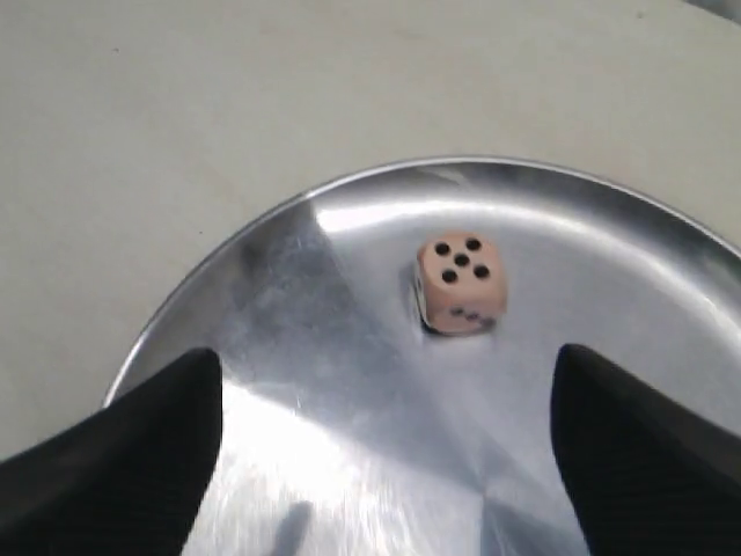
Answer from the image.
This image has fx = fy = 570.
the die seen at (459, 277)_width:
3.3 centimeters
distance from camera to the steel plate seen at (382, 437):
20.1 centimeters
camera range to the die seen at (459, 277):
19.9 centimeters
